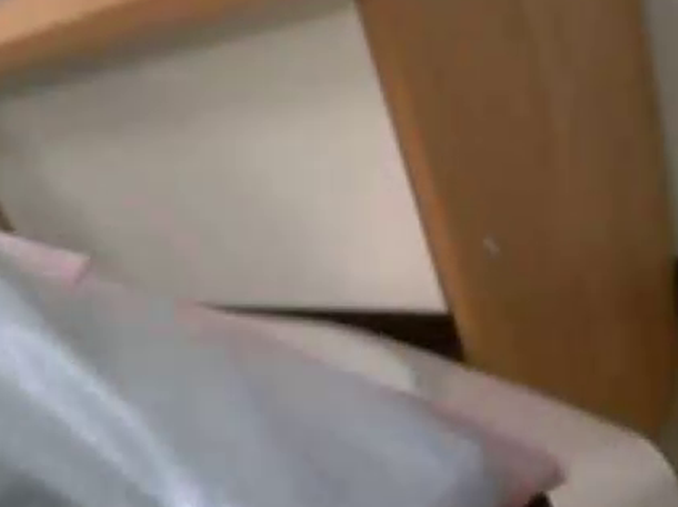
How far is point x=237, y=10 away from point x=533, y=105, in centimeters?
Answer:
19.7 centimeters
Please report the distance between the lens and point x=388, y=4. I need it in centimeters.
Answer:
36.0 centimeters
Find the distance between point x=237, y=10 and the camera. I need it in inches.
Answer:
15.0 inches
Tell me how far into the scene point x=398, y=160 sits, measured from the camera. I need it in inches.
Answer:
15.4 inches
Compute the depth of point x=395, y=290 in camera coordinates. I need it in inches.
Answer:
17.1 inches
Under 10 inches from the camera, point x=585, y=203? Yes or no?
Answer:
No
